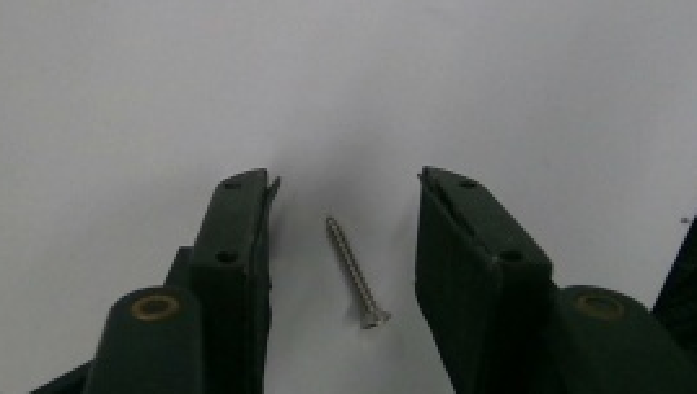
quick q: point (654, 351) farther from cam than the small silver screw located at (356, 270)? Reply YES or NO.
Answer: NO
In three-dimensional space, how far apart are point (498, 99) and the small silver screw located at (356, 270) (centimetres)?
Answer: 4.9cm
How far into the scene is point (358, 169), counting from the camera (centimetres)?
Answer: 12.1cm
